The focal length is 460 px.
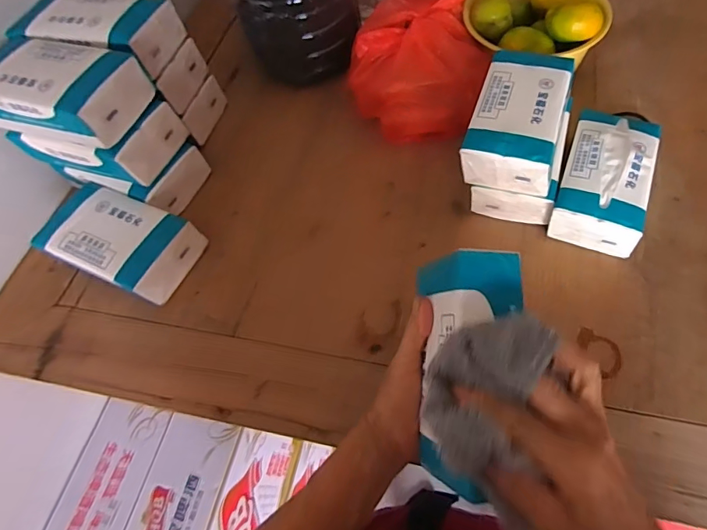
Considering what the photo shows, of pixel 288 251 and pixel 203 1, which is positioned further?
pixel 203 1

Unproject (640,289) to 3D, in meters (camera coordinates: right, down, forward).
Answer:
(0.298, 0.026, 0.443)

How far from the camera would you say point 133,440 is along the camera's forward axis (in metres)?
0.776

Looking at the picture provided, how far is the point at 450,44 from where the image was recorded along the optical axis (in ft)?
1.707

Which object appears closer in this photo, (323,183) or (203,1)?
(323,183)

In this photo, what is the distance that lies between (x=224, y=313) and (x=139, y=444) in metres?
0.361

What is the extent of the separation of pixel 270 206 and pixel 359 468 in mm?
334

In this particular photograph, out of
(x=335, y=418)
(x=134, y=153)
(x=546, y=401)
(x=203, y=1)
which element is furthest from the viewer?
(x=203, y=1)

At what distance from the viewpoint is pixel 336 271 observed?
53.3 cm

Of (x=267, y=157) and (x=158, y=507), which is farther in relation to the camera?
(x=158, y=507)

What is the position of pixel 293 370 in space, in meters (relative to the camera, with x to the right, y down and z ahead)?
(-0.057, 0.105, 0.495)

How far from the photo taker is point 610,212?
43.1 centimetres

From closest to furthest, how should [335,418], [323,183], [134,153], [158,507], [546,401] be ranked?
[546,401]
[335,418]
[134,153]
[323,183]
[158,507]

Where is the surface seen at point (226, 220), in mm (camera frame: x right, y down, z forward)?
(-151, -58, 591)

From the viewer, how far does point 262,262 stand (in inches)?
21.90

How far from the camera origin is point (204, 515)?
2.322 ft

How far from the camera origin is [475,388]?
0.279m

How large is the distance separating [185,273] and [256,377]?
0.154m

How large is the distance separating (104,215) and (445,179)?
392 mm

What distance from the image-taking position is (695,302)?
0.429 meters

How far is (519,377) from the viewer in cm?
26.9

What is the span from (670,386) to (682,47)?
19.30 inches

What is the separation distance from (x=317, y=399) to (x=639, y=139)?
440mm
